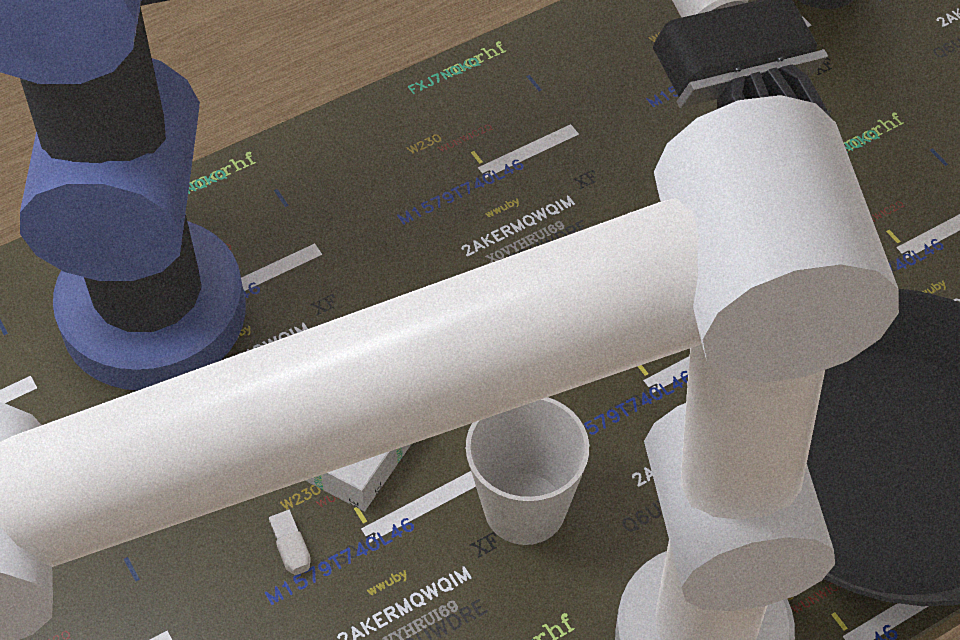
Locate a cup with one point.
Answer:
(527, 468)

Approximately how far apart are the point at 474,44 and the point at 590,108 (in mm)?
114

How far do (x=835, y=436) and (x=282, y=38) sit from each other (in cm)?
169.7

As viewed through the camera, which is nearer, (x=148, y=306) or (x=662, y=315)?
(x=662, y=315)

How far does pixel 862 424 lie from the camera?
1.160m

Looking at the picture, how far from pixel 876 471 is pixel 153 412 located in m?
0.568

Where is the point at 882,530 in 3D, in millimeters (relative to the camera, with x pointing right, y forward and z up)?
(264, 1114, -138)

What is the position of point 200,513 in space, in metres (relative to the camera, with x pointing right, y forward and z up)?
(-0.126, 0.768, -0.087)

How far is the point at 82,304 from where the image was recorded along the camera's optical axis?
1.181 m

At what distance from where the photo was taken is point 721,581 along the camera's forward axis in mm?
891

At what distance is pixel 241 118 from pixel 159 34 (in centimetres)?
22.6

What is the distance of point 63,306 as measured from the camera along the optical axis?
1180 millimetres

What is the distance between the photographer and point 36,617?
0.789 metres

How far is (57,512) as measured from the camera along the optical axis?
75.6cm

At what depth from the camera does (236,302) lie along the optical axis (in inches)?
46.65

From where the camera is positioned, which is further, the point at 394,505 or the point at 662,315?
the point at 394,505

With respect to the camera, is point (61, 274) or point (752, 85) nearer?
point (752, 85)

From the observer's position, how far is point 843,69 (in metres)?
1.351
